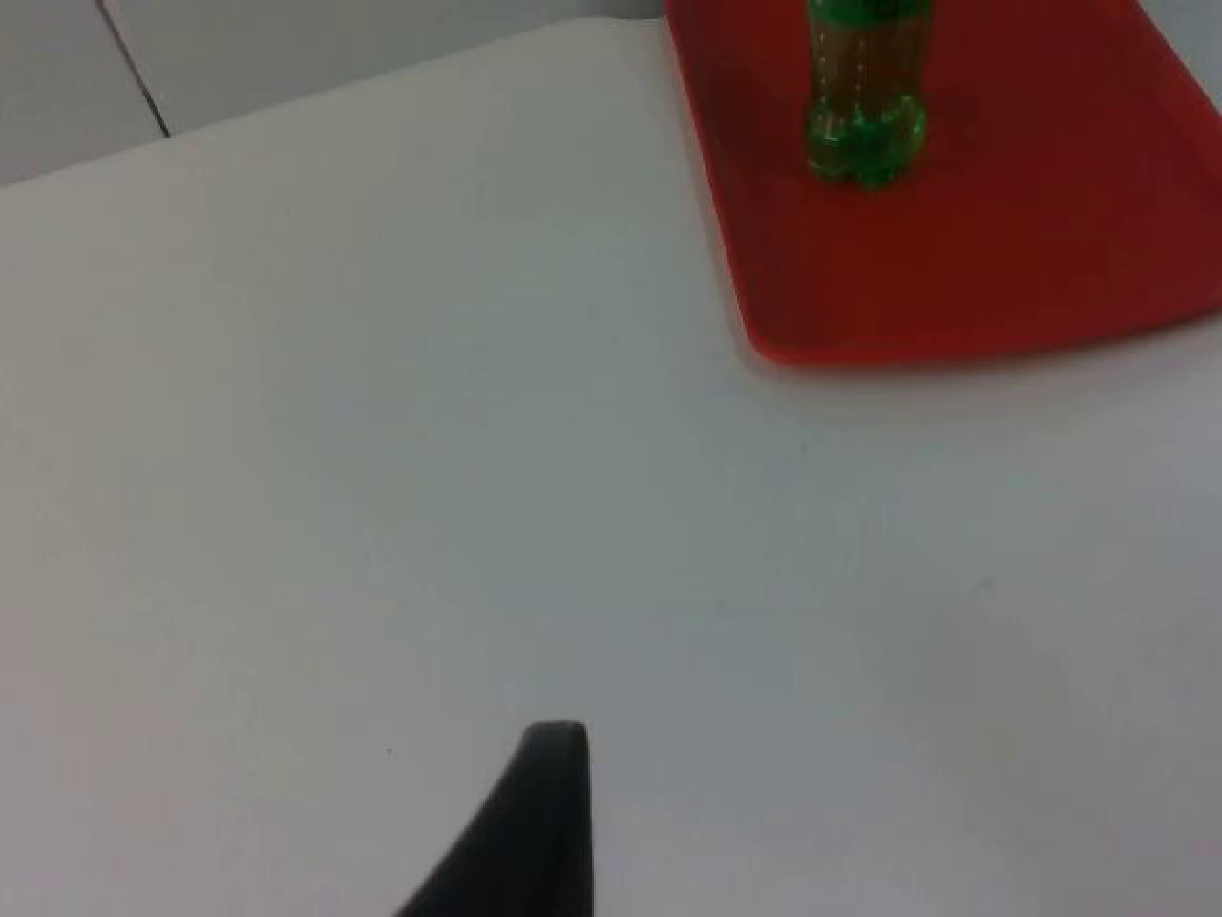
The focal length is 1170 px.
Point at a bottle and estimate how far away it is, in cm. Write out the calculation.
Pixel: (867, 42)
Edge pixels: (811, 90), (920, 94)
Span in pixels = √((920 − 811)² + (94 − 90)²) = 109 px
Actual span ≈ 5.3 cm
Distance = focal length × actual span / span in pixels = 1170 × 5.3 / 109 = 56.9 cm
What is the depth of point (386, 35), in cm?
71.9
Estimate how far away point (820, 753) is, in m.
0.425
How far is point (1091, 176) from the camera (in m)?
0.593
